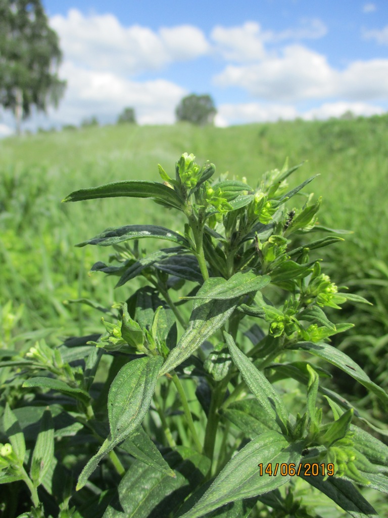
From the image, the width of the lance-shaped green leaf at column 126, row 405 is estimated at 16 mm.
Comparing the green stem at column 213, row 419 and the lance-shaped green leaf at column 126, row 405, the smaller distance from the camera belongs to the lance-shaped green leaf.
